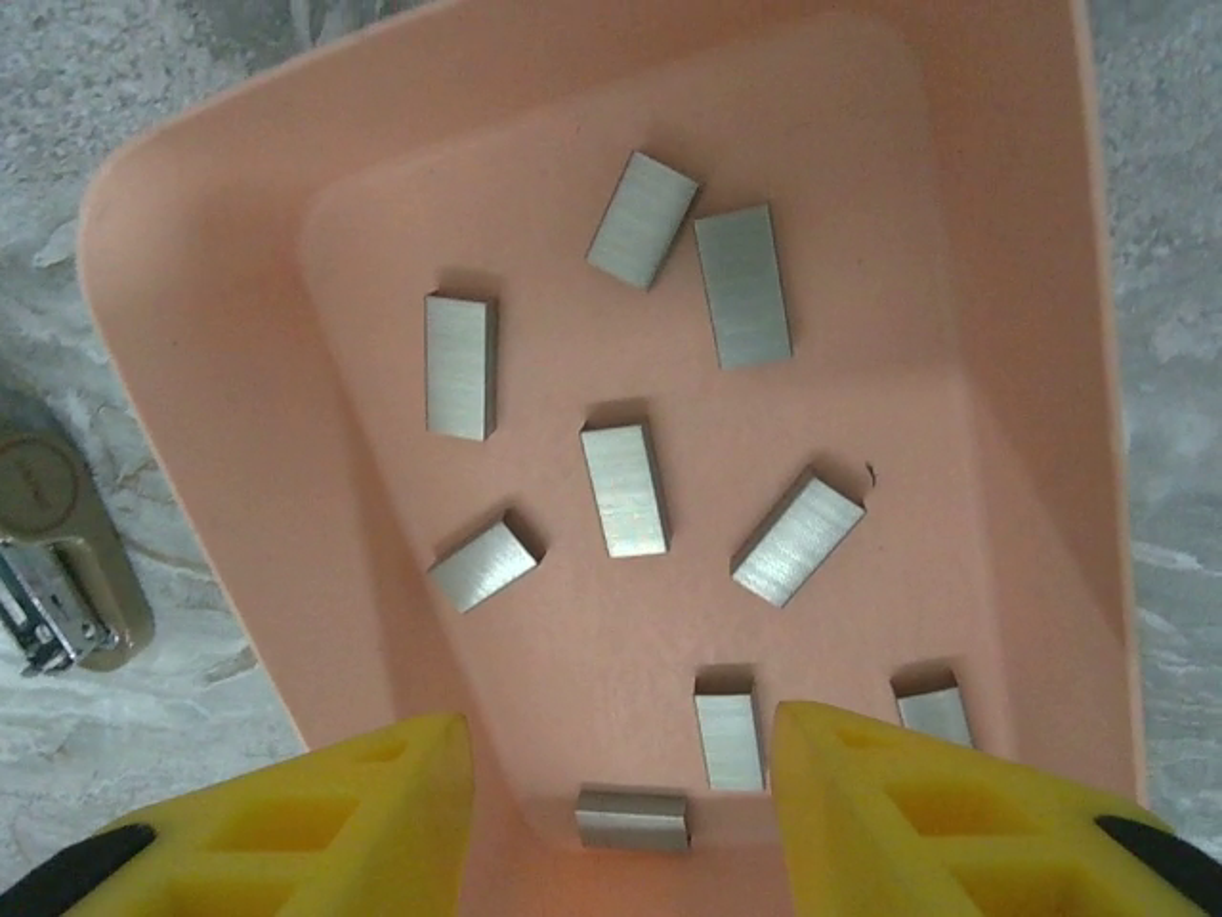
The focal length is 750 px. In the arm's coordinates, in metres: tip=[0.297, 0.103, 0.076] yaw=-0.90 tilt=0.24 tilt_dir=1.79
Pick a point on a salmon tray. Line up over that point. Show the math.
Salmon tray: at (210, 383)
Going straight down, the gripper lands at: (682, 536)
Error right in the image: about -0.069 m
Error up in the image: about 0.038 m
Image right, in the arm's axes = (cos(yaw), sin(yaw)) = (cos(-0.90), sin(-0.90)) = (0.622, -0.783)
Image up, in the arm's axes = (-sin(yaw), cos(yaw)) = (0.783, 0.622)
Move = error right * image right + error up * image up = -0.069 * (0.622, -0.783) + 0.038 * (0.783, 0.622) = (-0.013, 0.078) m
Goal = tip + move = (0.297, 0.103) + (-0.013, 0.078) = (0.284, 0.181) m
Length of the move = sqrt((-0.013)^2 + 0.078^2) = 0.079 m
Lined up before moving (within 0.02 m)? 0.079 >= 0.02, so no
